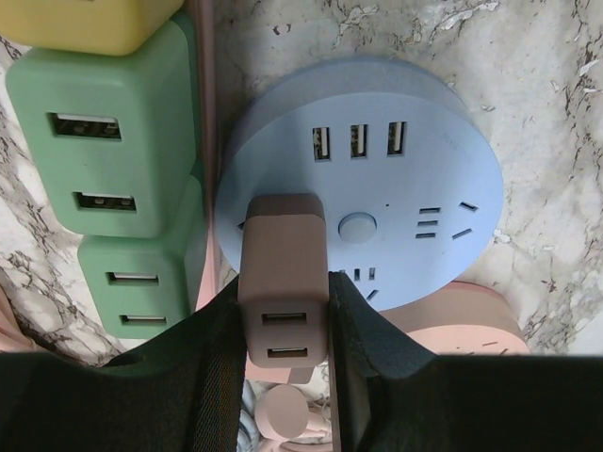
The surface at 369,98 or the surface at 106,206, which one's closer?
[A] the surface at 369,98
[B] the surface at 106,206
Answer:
B
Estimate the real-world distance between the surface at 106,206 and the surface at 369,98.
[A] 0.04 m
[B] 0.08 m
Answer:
B
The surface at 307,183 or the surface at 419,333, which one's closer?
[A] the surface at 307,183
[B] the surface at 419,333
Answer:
A
